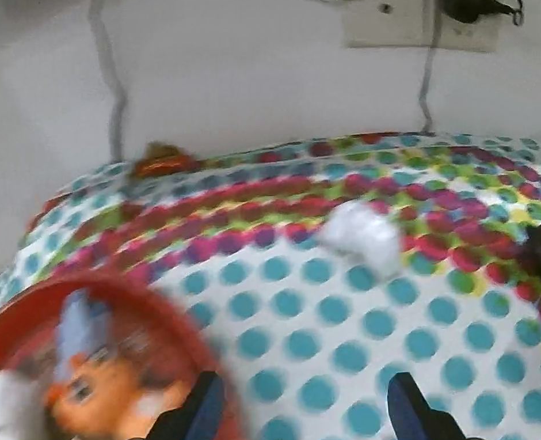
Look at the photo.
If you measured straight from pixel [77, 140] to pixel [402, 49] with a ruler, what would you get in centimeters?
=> about 40.0 centimeters
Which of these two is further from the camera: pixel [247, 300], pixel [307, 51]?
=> pixel [307, 51]
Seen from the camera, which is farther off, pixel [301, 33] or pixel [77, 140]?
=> pixel [77, 140]
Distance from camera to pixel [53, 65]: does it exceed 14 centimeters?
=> yes
